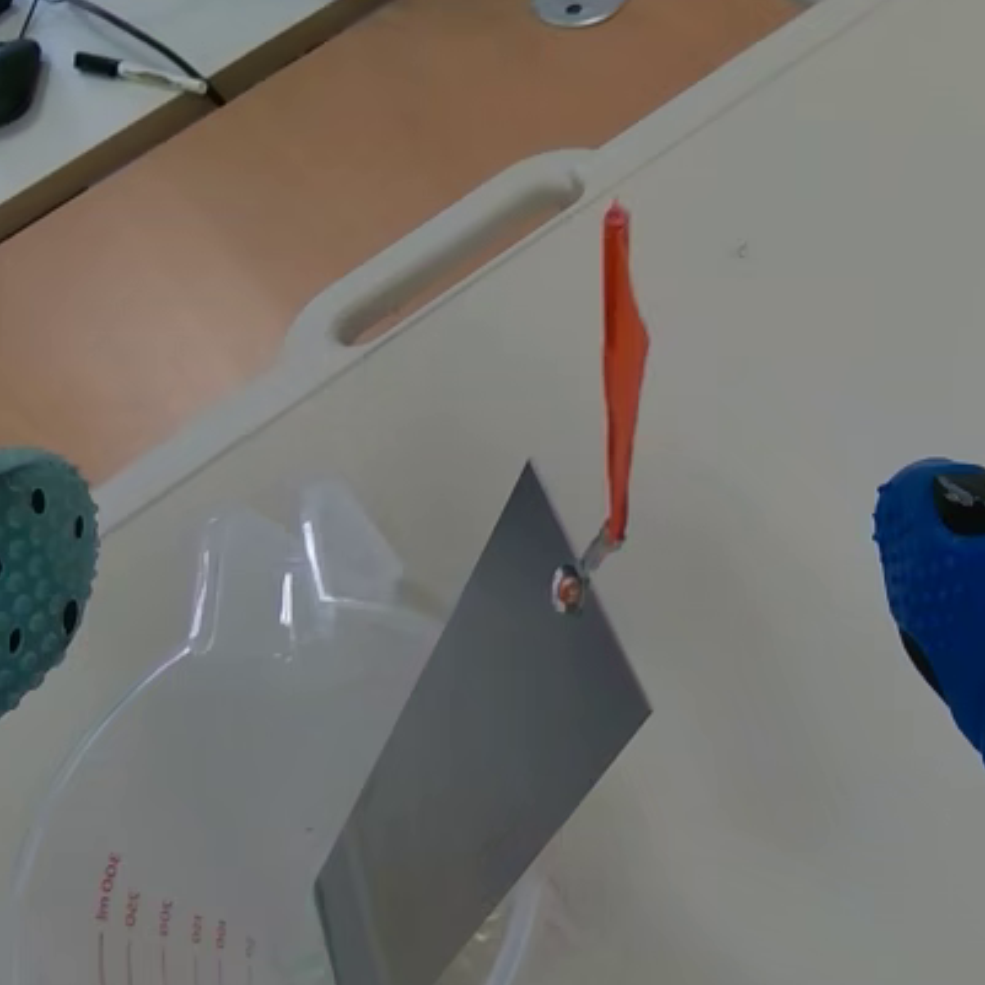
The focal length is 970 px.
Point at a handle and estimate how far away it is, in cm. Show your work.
Pixel: (546, 180)
Endpoints: (283, 351), (591, 154)
Size in pixels = sqrt((591 - 283)^2 + (351 - 154)^2) = 366 px
True size ≈ 13.1 cm
Depth = focal length * true size / size in pixels = 970 * 13.1 / 366 = 34.7 cm
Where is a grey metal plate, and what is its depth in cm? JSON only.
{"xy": [524, 706], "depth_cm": 14.1}
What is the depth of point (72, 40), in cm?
80.8
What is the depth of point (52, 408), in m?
0.628
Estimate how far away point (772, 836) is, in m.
0.233
